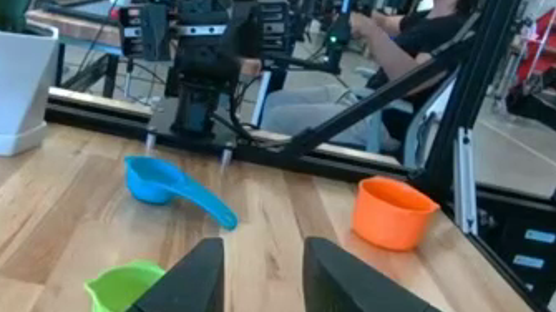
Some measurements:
Prompt: In the photo, does the green cup appear to the left of the hand? Answer yes or no.
Response: yes

Prompt: From the fingertips, how far forward (along the gripper axis) is the green cup? A rough figure will do. Answer in a sentence.
Response: Along the tool axis, the green cup sits beyond the tool tip by 240 millimeters.

Prompt: wrist camera: gripper needs up or down to point at the green cup? Answer in a sentence.
Response: In the camera picture, the jaws need to travel toward the green cup by going down.

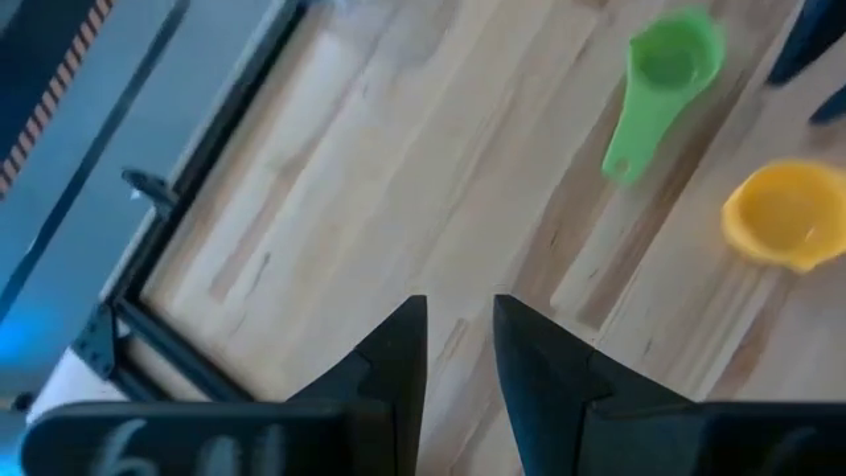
Prompt: In the photo, does the green cup near (677, 52) appear to the left of the hand? Answer yes or no.
Response: no

Prompt: From the fingertips, how far forward (along the gripper axis) is the green cup near (677, 52)? A rough figure will do. Answer in a sentence.
Response: Along the tool axis, the green cup near (677, 52) sits beyond the tool tip by 291 millimeters.

Prompt: wrist camera: gripper needs up or down to point at the green cup near (677, 52)? Answer in a sentence.
Response: In the camera picture, the jaws need to travel toward the green cup near (677, 52) by going up.

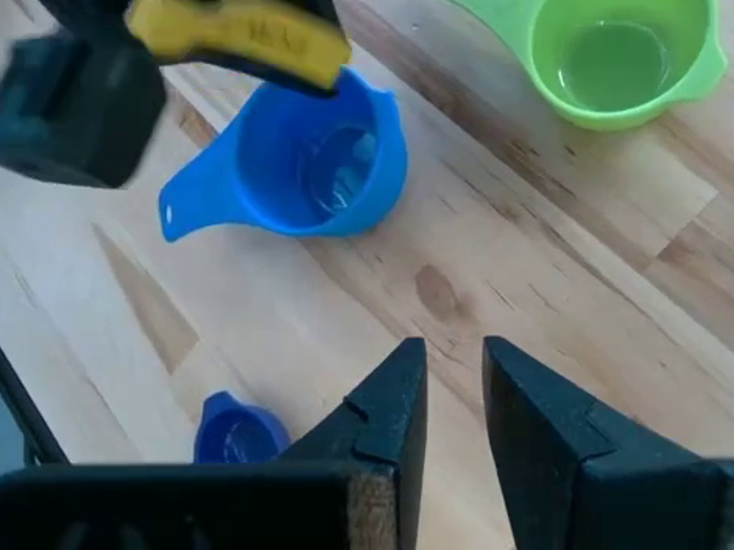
Prompt: In the photo, does the blue cup near (296, 175) appear to the left of the hand? Answer yes or no.
Response: yes

Prompt: From the fingertips, how far forward (along the gripper axis) is the blue cup near (296, 175)? A rough figure will do. Answer in a sentence.
Response: Along the tool axis, the blue cup near (296, 175) sits beyond the tool tip by 164 millimeters.

Prompt: wrist camera: gripper needs up or down to point at the blue cup near (296, 175)? Answer in a sentence.
Response: In the camera picture, the jaws need to travel toward the blue cup near (296, 175) by going up.

